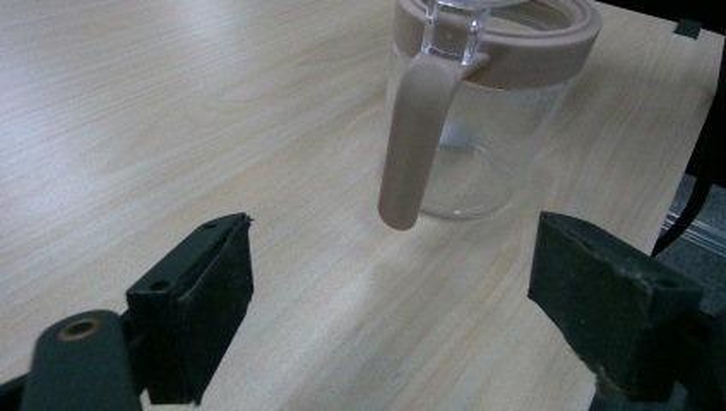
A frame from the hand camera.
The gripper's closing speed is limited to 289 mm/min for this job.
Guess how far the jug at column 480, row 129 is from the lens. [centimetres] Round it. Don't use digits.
fifteen centimetres
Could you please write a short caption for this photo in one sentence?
A clear jug with a pinkish-beige handle stands beyond two dark gripper jaws.
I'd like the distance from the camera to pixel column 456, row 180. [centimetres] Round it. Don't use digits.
seventeen centimetres
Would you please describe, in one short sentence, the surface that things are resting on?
It is a light tabletop with a wood-grain pattern.
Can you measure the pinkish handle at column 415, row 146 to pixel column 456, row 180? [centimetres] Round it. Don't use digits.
five centimetres
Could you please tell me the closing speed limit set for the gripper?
289 mm/min
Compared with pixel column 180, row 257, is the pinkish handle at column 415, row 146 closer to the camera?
nope
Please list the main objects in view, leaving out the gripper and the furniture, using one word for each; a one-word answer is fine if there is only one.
Jug
